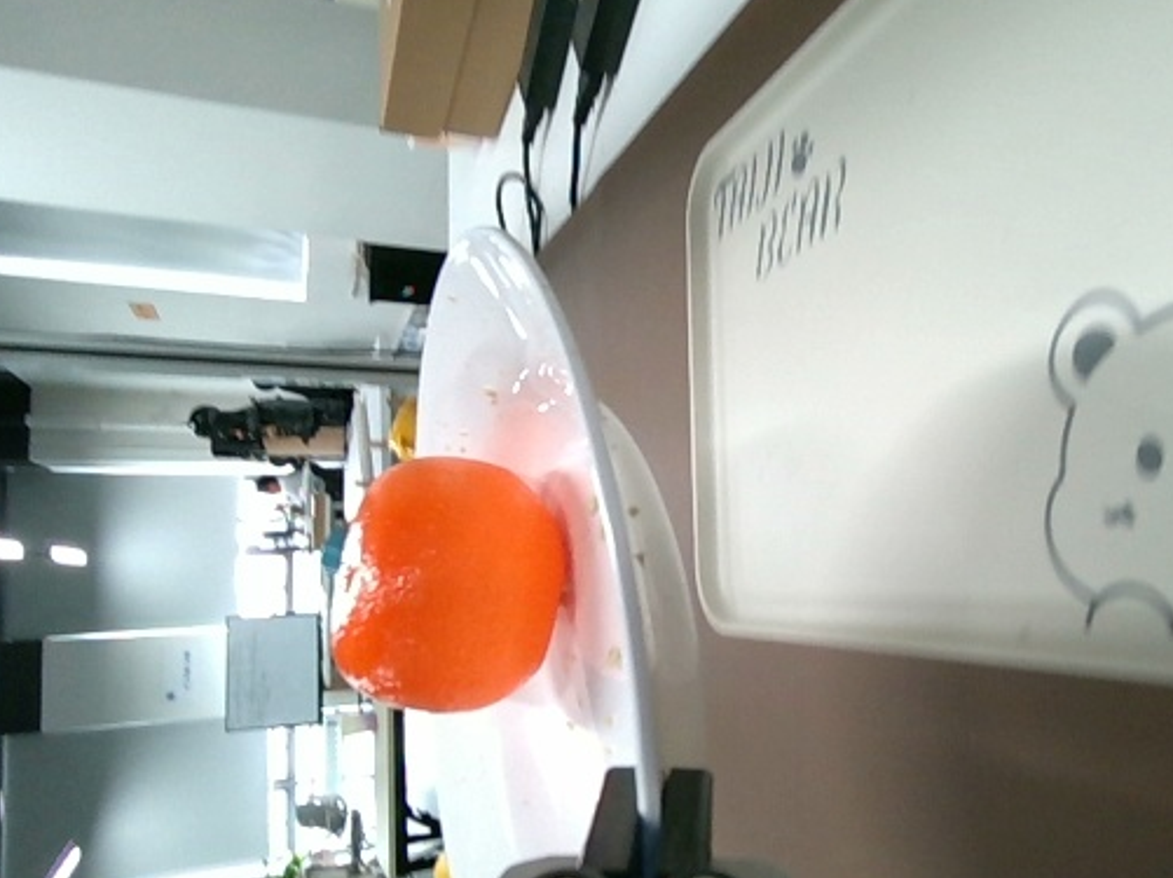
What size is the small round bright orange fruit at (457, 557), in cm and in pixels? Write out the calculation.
Actual span ≈ 6.1 cm
Edges: (422, 708), (480, 462)
Span in pixels = √((480 - 422)² + (708 - 462)²) = 253 px
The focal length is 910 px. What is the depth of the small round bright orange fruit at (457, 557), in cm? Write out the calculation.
Distance = focal length · actual span / span in pixels = 910 · 6.1 / 253 = 21.9 cm
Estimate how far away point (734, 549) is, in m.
0.479
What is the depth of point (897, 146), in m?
0.351
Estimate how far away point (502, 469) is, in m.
0.234
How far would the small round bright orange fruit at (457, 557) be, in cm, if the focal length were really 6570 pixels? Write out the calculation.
Distance = focal length · actual span / span in pixels = 6570 · 6.1 / 253 = 158.4 cm
